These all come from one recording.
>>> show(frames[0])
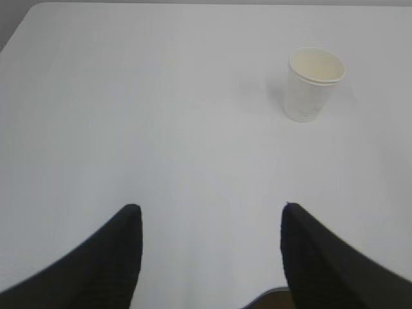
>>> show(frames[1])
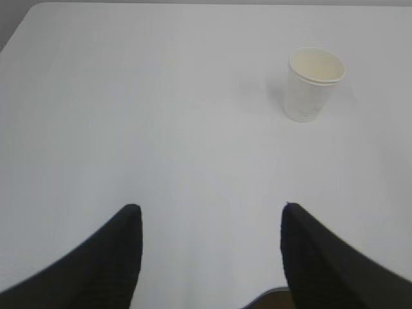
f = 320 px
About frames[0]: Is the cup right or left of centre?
right

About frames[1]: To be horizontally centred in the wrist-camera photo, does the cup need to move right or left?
left

